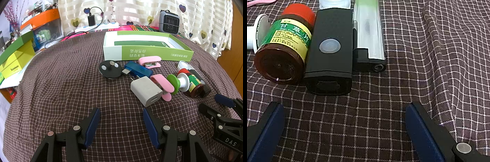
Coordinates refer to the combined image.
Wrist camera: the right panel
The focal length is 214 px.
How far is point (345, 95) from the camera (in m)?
0.13
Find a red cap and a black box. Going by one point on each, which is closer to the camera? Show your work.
Red cap: at (300, 12), depth: about 14.7 cm
Black box: at (331, 49), depth: about 12.6 cm
Comparison: 12.6 < 14.7
Closer to the camera: black box
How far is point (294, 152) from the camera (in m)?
0.10
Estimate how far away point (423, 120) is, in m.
0.09
